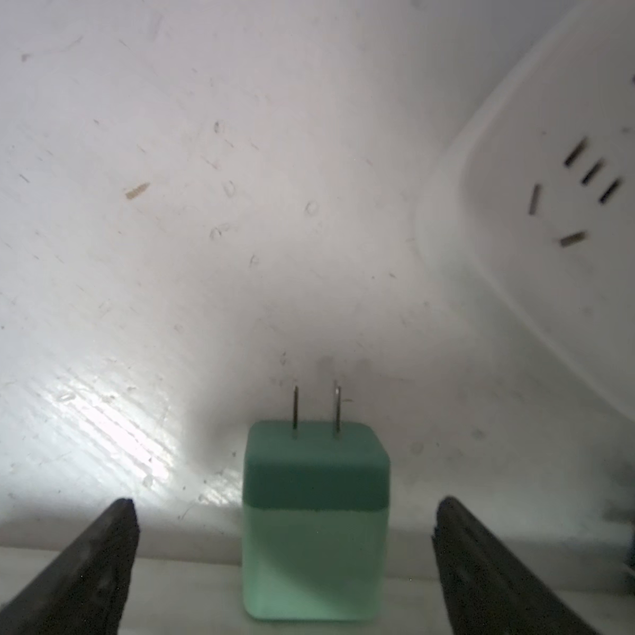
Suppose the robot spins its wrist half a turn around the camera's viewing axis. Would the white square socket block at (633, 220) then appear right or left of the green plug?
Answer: left
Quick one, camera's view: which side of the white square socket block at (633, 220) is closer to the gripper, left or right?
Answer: left
